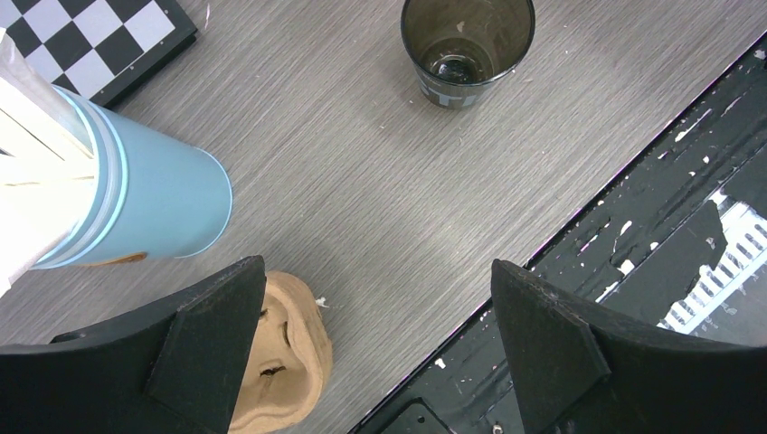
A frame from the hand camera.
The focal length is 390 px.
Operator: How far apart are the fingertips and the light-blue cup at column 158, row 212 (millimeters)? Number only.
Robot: 188
